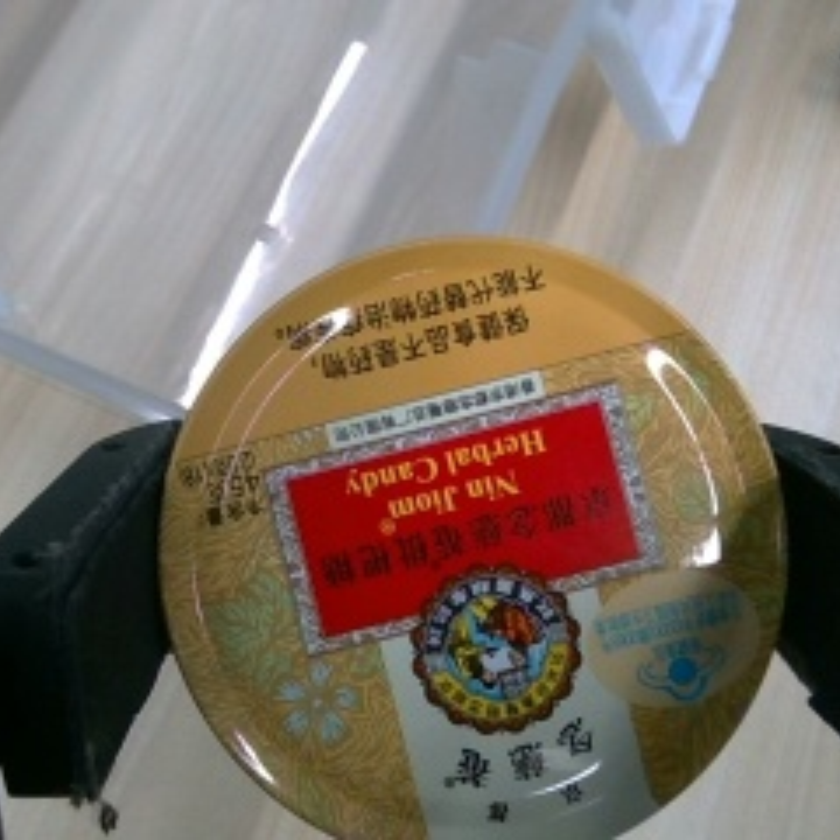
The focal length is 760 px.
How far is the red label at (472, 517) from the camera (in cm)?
8.0
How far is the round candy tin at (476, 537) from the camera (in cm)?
8.1
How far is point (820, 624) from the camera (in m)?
0.084
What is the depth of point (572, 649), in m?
0.079
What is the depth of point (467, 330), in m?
0.081
